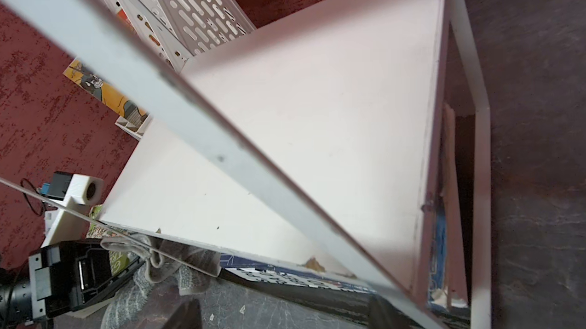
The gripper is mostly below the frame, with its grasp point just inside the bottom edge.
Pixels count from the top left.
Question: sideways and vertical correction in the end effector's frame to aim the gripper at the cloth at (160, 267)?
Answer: 134 mm left, 182 mm down

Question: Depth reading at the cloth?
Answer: approx. 344 mm

